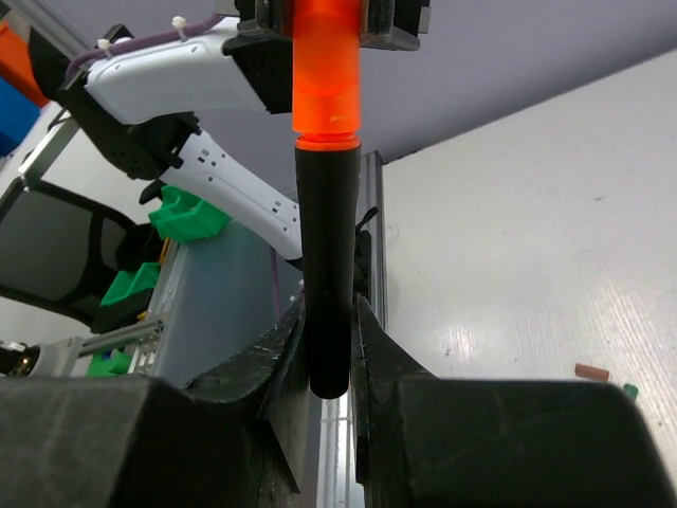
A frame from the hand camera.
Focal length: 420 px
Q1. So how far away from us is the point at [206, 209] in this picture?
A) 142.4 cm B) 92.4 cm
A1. B

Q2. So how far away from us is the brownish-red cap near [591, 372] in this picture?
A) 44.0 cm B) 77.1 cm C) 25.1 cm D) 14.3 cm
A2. A

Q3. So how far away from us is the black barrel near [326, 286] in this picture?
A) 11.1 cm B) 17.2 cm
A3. A

